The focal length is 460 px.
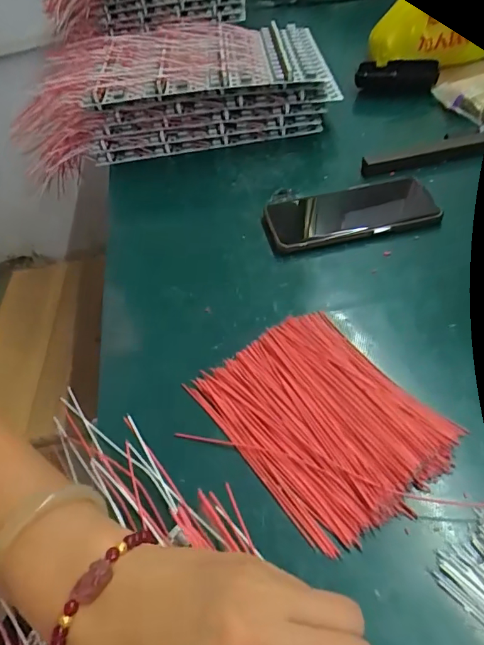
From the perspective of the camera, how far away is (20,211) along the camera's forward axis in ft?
4.599

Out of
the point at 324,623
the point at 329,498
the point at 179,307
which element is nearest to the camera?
the point at 324,623

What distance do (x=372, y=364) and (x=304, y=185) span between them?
0.253 meters

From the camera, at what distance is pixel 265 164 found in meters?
0.541

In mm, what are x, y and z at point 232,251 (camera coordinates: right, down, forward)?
(-10, -72, 469)

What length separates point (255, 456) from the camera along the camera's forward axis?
0.299m

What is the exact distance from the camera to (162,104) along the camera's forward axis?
21.76 inches

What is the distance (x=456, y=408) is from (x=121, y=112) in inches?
19.45

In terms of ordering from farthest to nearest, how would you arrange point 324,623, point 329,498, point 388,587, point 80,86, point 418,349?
point 80,86 → point 418,349 → point 329,498 → point 388,587 → point 324,623

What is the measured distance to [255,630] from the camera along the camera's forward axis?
0.165 m

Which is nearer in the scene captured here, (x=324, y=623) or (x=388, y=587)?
(x=324, y=623)

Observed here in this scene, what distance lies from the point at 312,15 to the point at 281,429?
2.637 feet

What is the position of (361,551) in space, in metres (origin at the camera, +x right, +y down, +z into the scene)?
(0.067, 0.129, 0.260)

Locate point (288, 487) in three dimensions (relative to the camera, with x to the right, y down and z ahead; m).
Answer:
(0.029, 0.102, 0.285)

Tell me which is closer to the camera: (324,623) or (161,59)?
(324,623)

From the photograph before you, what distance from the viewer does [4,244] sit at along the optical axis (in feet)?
4.877

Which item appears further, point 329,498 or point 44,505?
point 329,498

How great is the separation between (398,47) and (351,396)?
1.881 feet

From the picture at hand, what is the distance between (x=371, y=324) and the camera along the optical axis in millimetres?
373

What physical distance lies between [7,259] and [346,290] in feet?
4.630

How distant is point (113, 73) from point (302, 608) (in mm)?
606

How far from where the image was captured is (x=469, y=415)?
31.0cm

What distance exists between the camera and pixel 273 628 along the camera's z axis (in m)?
0.169
